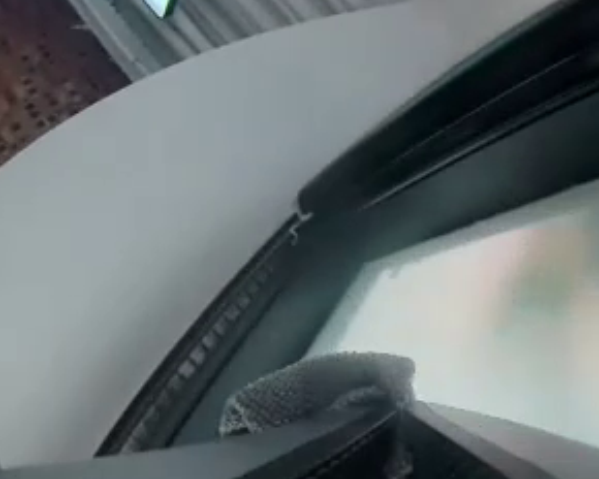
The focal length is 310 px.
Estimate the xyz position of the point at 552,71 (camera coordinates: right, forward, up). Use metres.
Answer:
(0.138, 0.129, 0.104)

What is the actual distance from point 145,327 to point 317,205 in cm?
22.6

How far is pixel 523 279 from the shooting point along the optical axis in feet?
0.48

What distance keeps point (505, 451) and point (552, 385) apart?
0.06m

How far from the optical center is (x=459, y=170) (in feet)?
0.69

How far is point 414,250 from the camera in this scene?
29.1cm

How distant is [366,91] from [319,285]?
1.581ft

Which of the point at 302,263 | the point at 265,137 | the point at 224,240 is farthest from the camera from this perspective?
the point at 265,137

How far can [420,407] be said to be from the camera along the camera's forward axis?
0.289 ft

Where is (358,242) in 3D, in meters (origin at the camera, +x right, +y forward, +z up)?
(0.063, 0.340, -0.003)

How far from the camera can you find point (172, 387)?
0.25 metres

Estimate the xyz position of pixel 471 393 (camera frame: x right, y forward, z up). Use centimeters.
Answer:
(7.8, 12.2, -7.5)

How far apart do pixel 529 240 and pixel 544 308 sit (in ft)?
0.21

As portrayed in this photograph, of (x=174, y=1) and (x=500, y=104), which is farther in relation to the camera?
(x=174, y=1)

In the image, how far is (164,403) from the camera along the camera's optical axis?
0.24 m

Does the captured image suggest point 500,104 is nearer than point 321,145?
Yes

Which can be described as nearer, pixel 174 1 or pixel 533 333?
pixel 533 333

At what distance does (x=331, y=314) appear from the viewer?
0.33 m

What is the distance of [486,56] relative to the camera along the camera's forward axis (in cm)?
16.7

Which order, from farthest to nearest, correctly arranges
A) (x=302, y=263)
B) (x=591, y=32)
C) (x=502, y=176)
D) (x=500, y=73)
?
1. (x=302, y=263)
2. (x=502, y=176)
3. (x=500, y=73)
4. (x=591, y=32)

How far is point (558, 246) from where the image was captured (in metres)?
0.14

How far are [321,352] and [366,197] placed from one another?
0.15 metres

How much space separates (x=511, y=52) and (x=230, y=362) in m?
0.32
